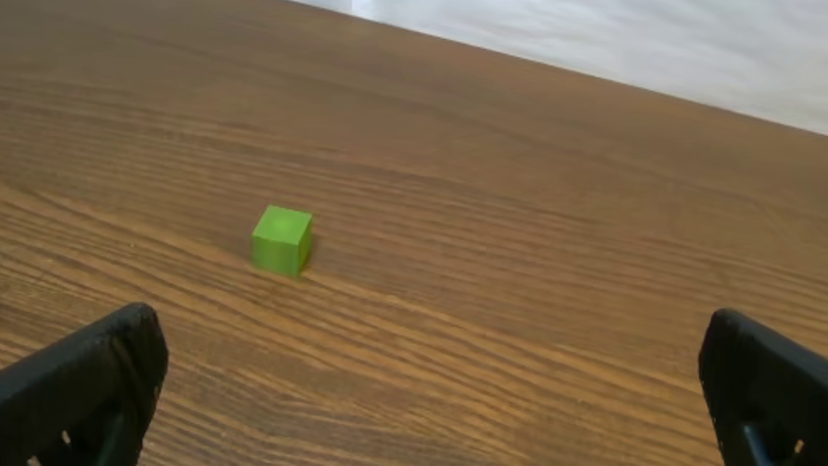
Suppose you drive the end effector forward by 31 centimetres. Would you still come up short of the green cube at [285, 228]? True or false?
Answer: False
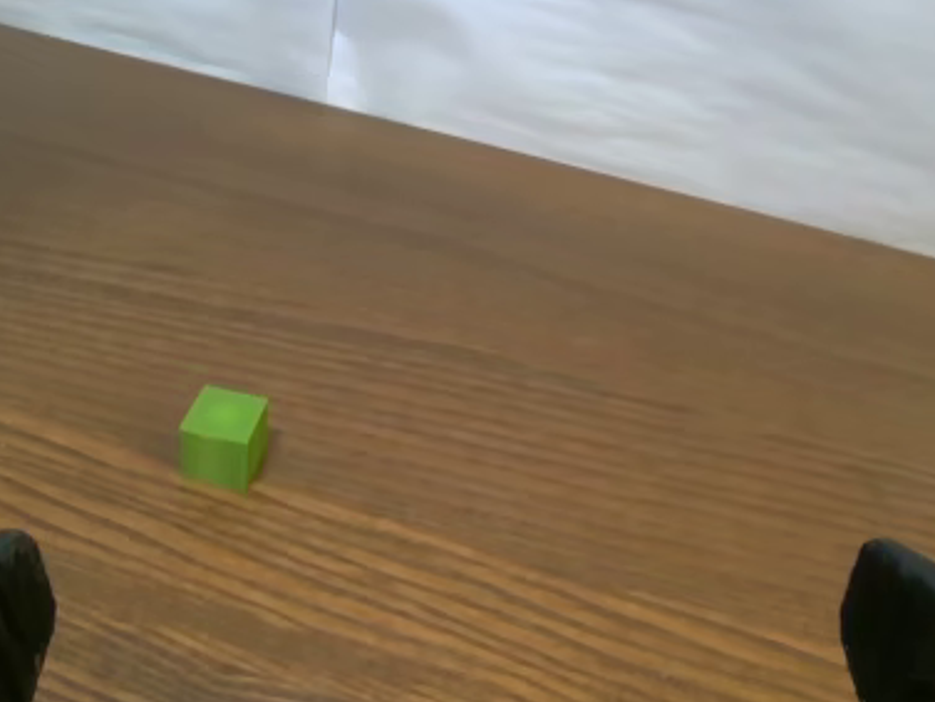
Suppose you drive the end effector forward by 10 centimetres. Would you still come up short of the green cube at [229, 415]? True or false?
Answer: True
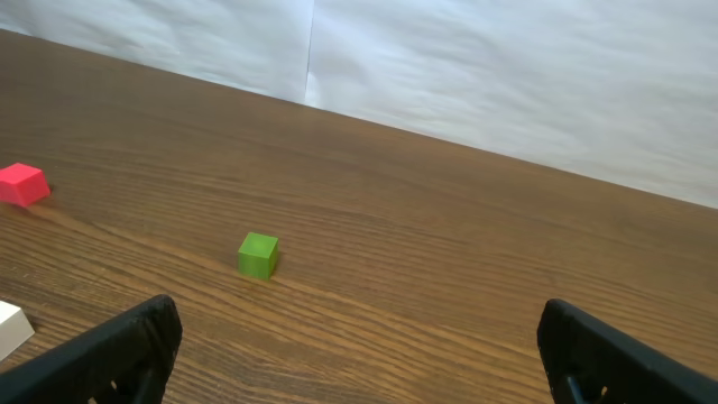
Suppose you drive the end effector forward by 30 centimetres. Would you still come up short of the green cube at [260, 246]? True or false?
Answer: False
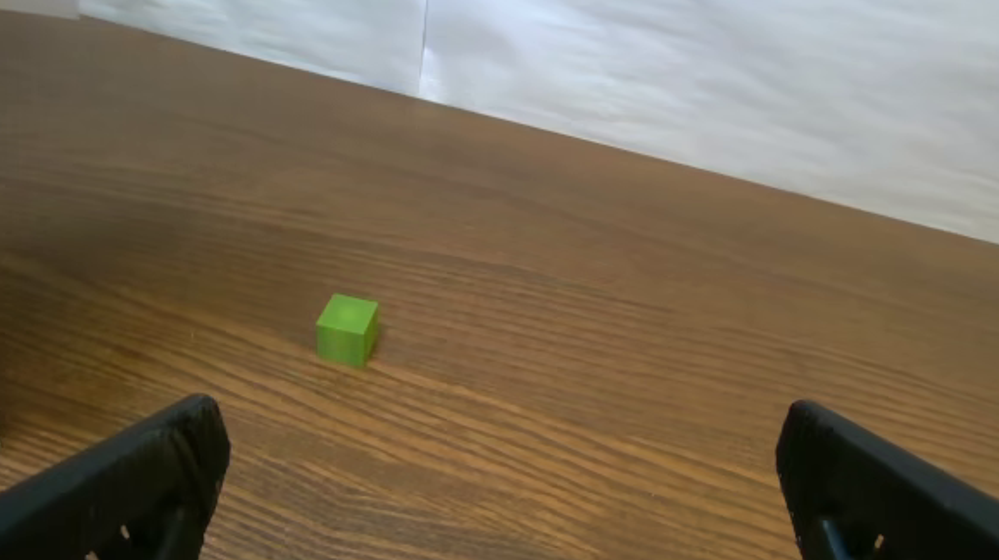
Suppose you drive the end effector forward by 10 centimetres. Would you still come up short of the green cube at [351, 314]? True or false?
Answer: True
